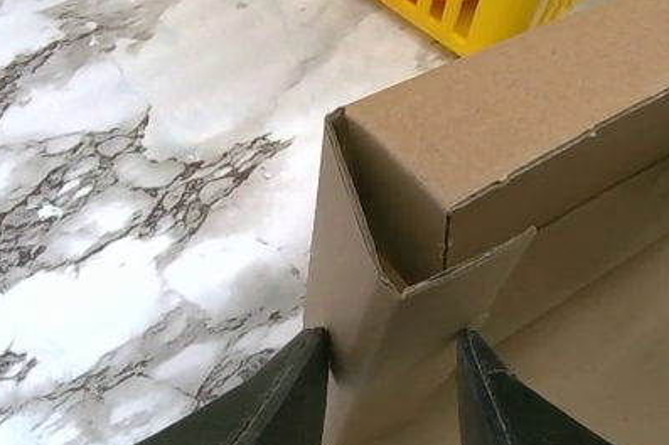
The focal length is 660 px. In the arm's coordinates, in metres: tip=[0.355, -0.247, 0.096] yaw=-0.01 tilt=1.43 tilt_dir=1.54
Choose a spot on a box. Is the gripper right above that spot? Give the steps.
Box: at (521, 194)
Where the gripper would land: (390, 345)
Gap right in the picture ≈ 0.017 m
Gap up in the picture ≈ 0.006 m
Picture right, in the arm's axes = (cos(yaw), sin(yaw)) = (cos(-0.01), sin(-0.01)) = (1.000, -0.010)
Picture up, in the arm's axes = (-sin(yaw), cos(yaw)) = (0.010, 1.000)
Move = gap right × picture right + gap up × picture up = 0.017 × (1.000, -0.010) + 0.006 × (0.010, 1.000) = (0.017, 0.006) m
Goal = tip + move = (0.355, -0.247) + (0.017, 0.006) = (0.372, -0.241) m
Distance to move = √(0.017² + 0.006²) = 0.018 m
Lined up (within 0.02 m)? 0.018 < 0.02, so yes
